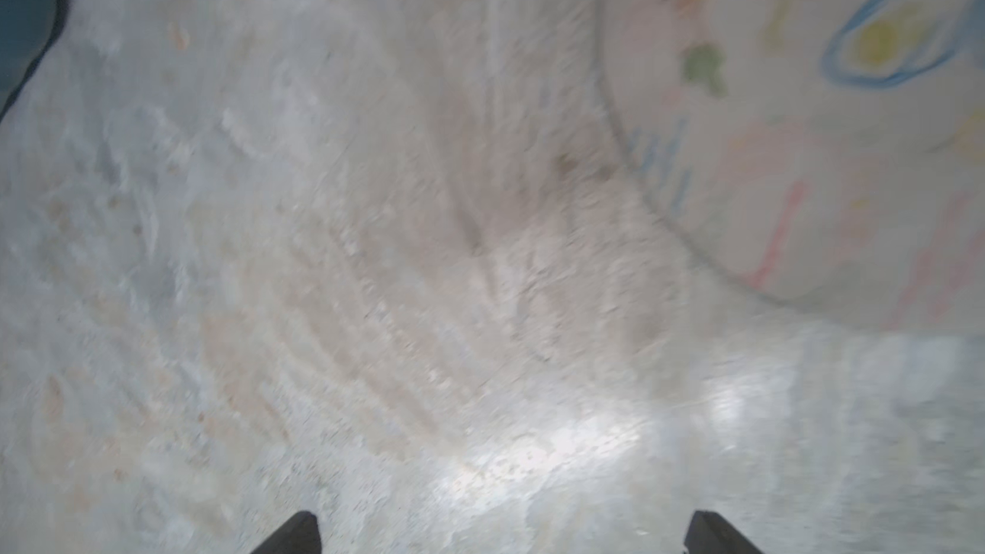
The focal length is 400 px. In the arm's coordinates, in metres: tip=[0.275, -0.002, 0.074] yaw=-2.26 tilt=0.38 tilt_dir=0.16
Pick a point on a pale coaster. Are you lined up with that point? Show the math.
Pale coaster: at (843, 139)
Where the gripper would land: (556, 396)
Gap right in the picture ≈ 0.080 m
Gap up in the picture ≈ 0.085 m
Picture right, in the arm's axes = (cos(yaw), sin(yaw)) = (cos(-2.26), sin(-2.26)) = (-0.636, -0.772)
Picture up, in the arm's axes = (-sin(yaw), cos(yaw)) = (0.772, -0.636)
Move = gap right × picture right + gap up × picture up = 0.080 × (-0.636, -0.772) + 0.085 × (0.772, -0.636) = (0.015, -0.116) m
New position = tip + move = (0.275, -0.002) + (0.015, -0.116) = (0.290, -0.118) m
Length of the move = √(0.015² + (-0.116)²) = 0.117 m
Lined up (within 0.02 m)? 0.117 ≥ 0.02, so no
